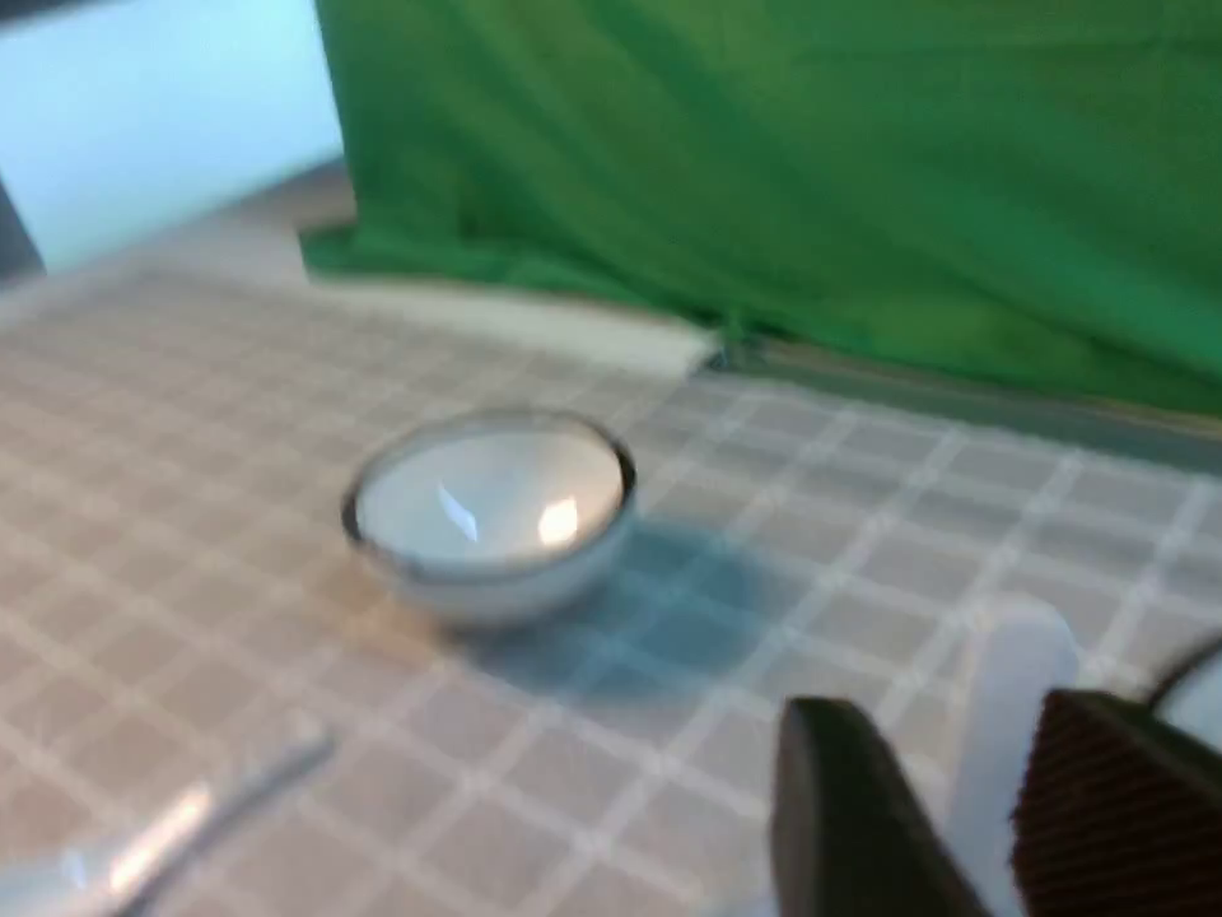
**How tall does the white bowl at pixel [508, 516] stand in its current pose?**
0.051 meters

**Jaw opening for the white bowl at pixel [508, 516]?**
0.108 meters

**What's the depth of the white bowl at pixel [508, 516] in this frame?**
0.460 meters

